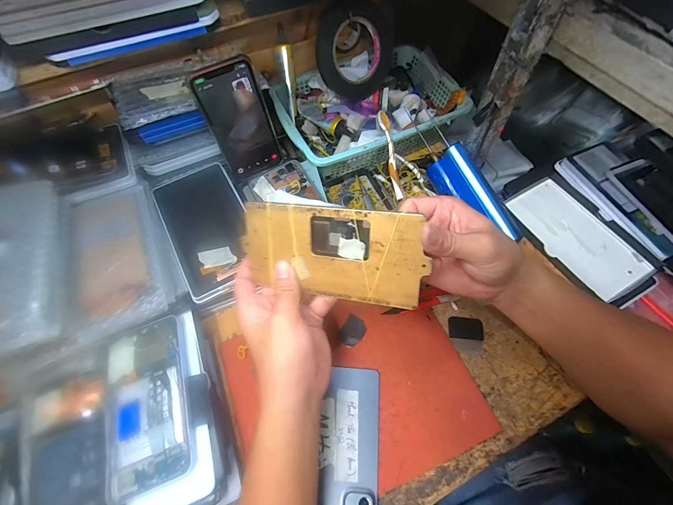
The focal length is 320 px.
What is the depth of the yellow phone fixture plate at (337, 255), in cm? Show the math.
Endpoints: (242, 245), (431, 263)
Physical size ≈ 16.8 cm
Apparent size = √((431 − 242)² + (263 − 245)²) = 190 px
Distance from the camera = focal length × physical size / apparent size = 320 × 16.8 / 190 = 28.3 cm
